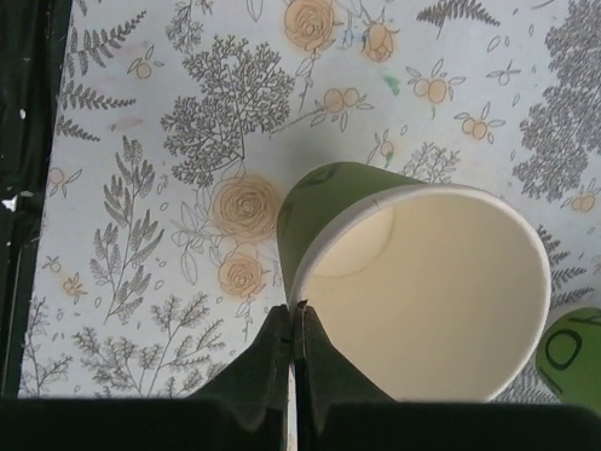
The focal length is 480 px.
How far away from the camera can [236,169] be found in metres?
0.270

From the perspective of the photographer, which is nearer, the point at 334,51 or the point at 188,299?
the point at 334,51

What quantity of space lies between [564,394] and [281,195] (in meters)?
0.220

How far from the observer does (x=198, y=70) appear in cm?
25.3

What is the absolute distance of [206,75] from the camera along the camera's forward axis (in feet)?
0.835

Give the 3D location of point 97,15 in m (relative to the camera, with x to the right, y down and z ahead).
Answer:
(-0.101, -0.104, 0.239)

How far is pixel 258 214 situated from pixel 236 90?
0.070 m

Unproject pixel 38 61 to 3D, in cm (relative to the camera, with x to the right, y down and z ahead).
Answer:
(-13.2, -8.3, 24.2)

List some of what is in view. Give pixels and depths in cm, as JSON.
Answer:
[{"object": "floral tablecloth", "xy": [202, 103], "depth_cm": 25.8}, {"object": "open-topped paper cup", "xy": [419, 295], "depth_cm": 19.9}]

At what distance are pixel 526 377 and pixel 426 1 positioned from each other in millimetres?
267

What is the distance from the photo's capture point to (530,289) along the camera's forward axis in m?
0.156

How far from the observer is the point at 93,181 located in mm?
259

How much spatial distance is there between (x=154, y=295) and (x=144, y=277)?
13mm

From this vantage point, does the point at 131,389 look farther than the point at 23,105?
Yes

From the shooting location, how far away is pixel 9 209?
0.257 meters

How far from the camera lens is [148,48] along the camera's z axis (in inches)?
9.71

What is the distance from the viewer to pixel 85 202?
0.261 meters
